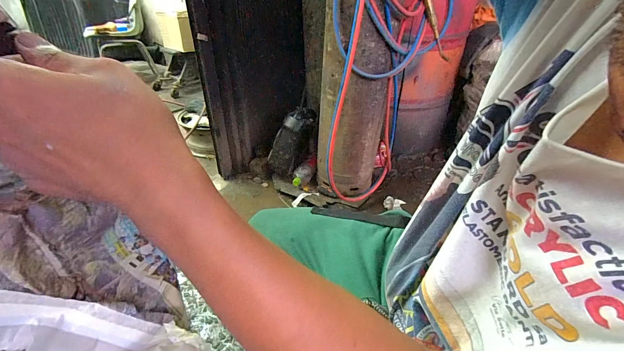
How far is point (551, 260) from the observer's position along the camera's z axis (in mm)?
191

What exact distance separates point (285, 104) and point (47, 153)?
4.181ft

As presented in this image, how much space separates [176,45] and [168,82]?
0.302m

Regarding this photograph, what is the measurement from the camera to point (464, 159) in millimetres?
277

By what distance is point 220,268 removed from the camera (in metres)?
0.168

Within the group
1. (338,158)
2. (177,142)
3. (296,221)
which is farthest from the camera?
(338,158)

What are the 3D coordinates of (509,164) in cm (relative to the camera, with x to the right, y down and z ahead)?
(15.4, -0.9, 23.2)

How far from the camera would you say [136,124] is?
16.6 cm

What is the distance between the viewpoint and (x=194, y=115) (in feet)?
5.055

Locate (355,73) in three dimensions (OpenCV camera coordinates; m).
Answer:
(0.142, -0.332, 0.947)

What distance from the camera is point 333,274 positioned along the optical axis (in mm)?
523

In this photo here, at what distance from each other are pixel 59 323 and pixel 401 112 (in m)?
1.400

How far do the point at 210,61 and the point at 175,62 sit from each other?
1.308 m

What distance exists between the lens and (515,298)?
8.97 inches

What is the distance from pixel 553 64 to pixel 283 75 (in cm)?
124.2

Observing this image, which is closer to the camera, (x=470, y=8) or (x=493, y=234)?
(x=493, y=234)

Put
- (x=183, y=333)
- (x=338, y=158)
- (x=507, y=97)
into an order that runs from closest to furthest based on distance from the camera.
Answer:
(x=507, y=97), (x=183, y=333), (x=338, y=158)

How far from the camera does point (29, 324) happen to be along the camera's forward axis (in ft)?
0.645

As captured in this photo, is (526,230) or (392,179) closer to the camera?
(526,230)

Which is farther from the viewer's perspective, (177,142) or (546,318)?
(546,318)

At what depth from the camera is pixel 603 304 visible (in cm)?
16.4

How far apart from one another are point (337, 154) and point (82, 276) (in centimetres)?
96.3

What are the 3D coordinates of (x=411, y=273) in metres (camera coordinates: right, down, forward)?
(0.123, 0.121, 0.364)
